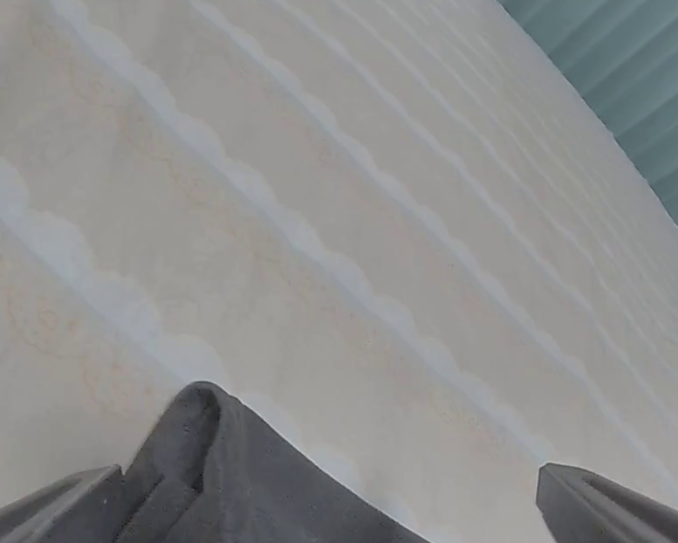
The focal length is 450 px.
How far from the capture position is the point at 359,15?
13.57 inches

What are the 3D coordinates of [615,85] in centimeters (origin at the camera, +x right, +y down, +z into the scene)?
(89.2, -59.0, 125.7)

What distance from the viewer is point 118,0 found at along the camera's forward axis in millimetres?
180

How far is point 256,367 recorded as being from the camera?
0.147 metres

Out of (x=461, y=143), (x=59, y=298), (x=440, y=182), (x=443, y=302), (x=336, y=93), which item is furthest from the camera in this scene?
(x=461, y=143)

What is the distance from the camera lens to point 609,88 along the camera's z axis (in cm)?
127.3

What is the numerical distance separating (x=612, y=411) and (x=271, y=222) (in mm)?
283

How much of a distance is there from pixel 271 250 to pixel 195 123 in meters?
0.063

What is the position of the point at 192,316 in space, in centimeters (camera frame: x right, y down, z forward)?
(-4.7, 1.5, 14.1)

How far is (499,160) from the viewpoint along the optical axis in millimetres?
374

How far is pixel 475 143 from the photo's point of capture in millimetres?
358

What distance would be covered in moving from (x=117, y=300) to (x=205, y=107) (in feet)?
0.323

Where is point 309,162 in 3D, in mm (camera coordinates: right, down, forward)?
(-14, -52, 212)

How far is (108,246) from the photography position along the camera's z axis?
0.433ft

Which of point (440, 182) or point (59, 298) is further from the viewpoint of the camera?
point (440, 182)

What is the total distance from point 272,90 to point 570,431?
10.09 inches

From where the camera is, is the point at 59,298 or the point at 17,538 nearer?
the point at 17,538

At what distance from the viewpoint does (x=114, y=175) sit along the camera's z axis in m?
0.143

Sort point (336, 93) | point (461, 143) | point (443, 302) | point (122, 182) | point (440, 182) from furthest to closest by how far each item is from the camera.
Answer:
point (461, 143) > point (440, 182) > point (336, 93) > point (443, 302) > point (122, 182)

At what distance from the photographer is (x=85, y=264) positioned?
125 mm

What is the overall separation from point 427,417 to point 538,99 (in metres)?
0.616

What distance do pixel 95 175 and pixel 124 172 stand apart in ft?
0.035
